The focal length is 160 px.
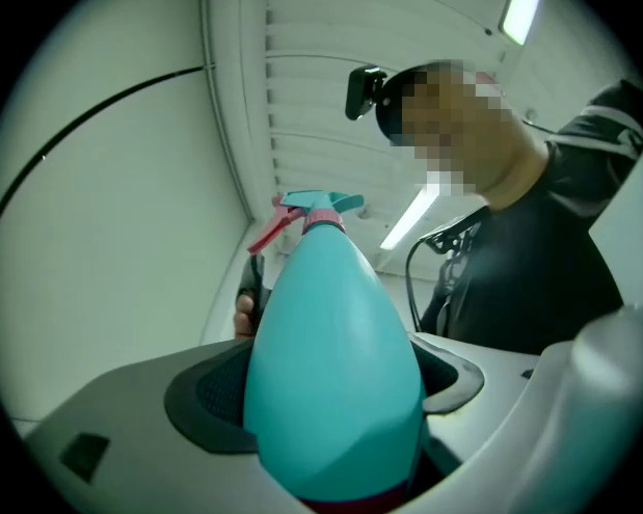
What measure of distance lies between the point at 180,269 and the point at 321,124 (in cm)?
181.9

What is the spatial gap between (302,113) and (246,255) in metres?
1.722

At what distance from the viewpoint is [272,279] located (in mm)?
2849

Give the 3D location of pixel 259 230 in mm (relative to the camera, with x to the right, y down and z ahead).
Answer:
(-884, -384, 2135)

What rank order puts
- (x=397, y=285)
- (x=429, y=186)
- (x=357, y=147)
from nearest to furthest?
(x=429, y=186), (x=357, y=147), (x=397, y=285)

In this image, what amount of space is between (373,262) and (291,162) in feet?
7.656

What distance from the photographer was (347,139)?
1373mm

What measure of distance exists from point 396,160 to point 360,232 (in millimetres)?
1287

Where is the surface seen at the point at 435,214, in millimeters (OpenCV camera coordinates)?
(1538, -582, 1797)

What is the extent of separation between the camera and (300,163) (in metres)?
1.698

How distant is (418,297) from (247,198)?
345.3 centimetres

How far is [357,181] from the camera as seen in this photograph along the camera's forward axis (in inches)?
70.29

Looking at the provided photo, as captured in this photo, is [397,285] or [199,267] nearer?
[199,267]

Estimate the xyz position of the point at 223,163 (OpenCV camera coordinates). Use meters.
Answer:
(-0.969, -0.924, 1.287)

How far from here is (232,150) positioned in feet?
4.206

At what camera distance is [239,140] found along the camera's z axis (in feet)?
3.948

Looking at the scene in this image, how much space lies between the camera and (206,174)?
1.104 meters

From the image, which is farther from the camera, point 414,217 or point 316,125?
point 414,217

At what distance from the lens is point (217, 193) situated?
1329 mm

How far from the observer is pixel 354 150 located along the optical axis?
145.8cm

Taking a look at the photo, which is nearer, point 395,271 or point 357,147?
point 357,147

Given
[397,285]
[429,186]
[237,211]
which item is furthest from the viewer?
[397,285]

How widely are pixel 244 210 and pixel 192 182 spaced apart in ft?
3.115
